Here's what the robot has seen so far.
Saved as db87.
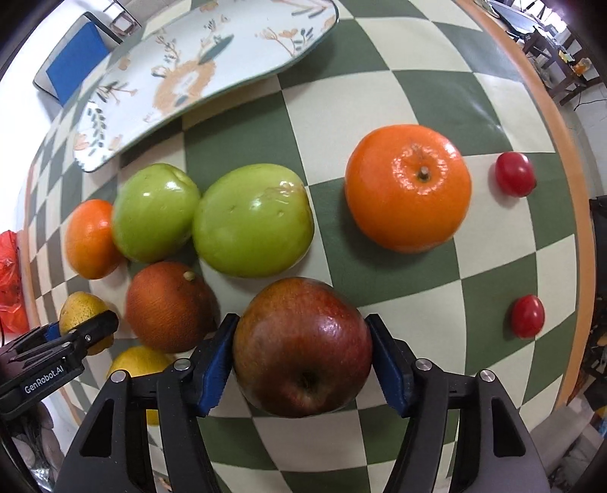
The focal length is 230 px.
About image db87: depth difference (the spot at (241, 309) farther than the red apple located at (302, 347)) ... 64mm.
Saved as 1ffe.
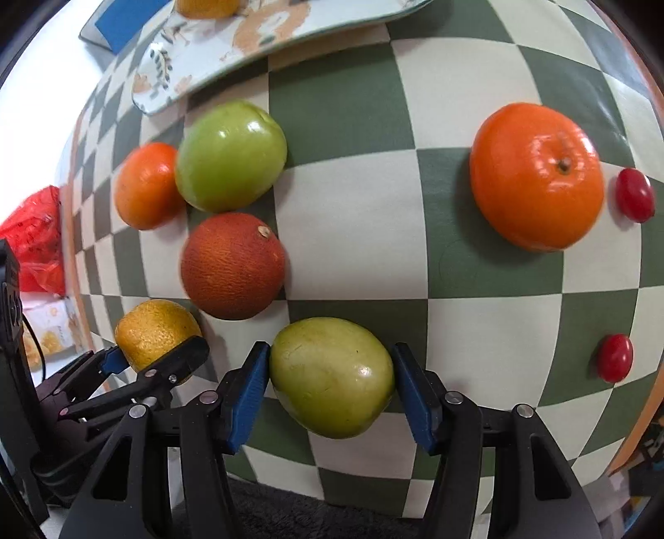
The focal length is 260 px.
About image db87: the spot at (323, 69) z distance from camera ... 124mm.
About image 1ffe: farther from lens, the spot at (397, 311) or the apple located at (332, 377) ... The spot at (397, 311).
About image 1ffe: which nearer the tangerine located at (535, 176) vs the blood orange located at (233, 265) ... The tangerine.
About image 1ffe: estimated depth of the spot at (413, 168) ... 106mm.
